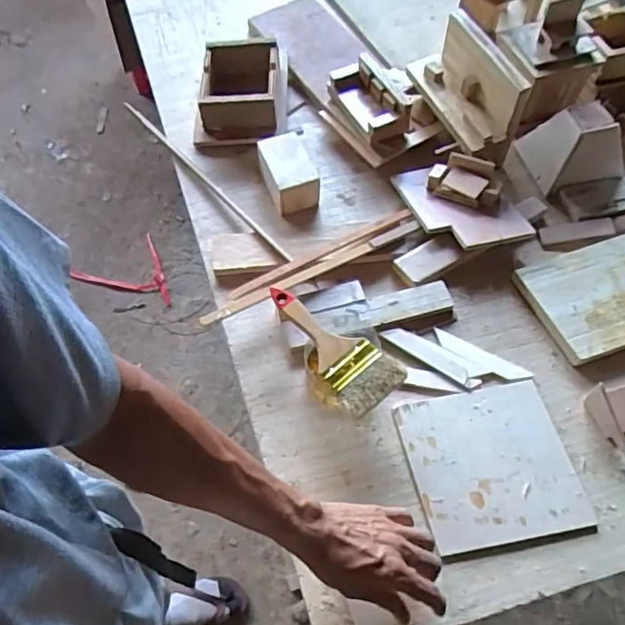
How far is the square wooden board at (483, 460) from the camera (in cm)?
63.1
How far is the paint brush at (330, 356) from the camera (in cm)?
64.8
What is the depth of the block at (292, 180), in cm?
82.1
